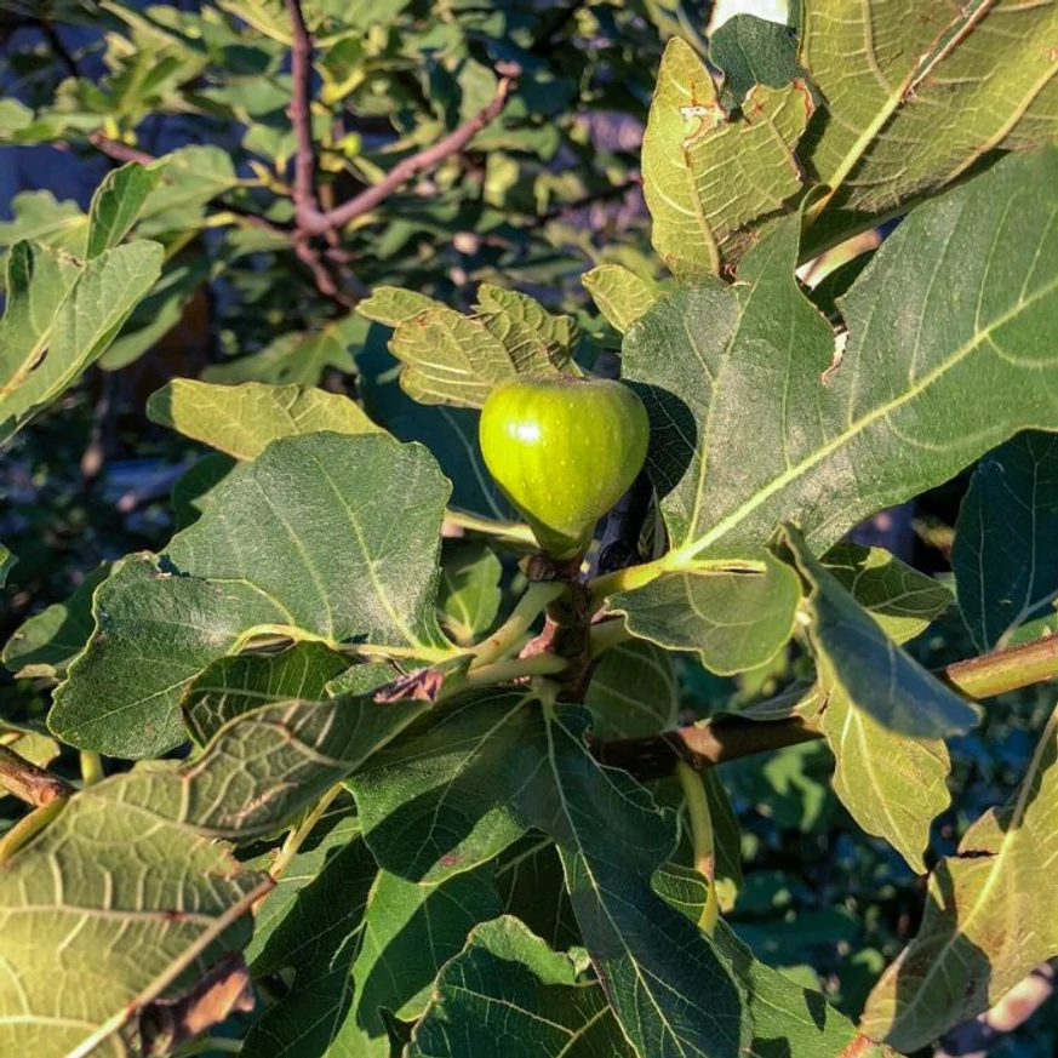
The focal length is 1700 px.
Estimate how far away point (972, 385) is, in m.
0.313
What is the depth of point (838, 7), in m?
0.325
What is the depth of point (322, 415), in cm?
42.3
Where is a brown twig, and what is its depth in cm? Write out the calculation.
Position in the image: (409, 165)
Opposite edges: (309, 233), (518, 75)
Apparent span = √((518 - 309)² + (233 - 75)²) = 262 px
Actual span ≈ 11.5 cm
Distance from the camera = focal length · actual span / apparent span = 1700 · 11.5 / 262 = 74.6 cm
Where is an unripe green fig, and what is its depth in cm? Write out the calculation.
Position in the image: (564, 452)
Opposite edges: (564, 556), (566, 377)
Apparent span = √((566 - 564)² + (556 - 377)²) = 179 px
Actual span ≈ 3.4 cm
Distance from the camera = focal length · actual span / apparent span = 1700 · 3.4 / 179 = 32.3 cm
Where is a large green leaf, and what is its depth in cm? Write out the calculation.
Position in the image: (264, 579)
Opposite edges: (50, 718), (442, 478)
Apparent span = √((442 - 50)² + (718 - 478)²) = 460 px
Actual span ≈ 9.6 cm
Distance from the camera = focal length · actual span / apparent span = 1700 · 9.6 / 460 = 35.5 cm
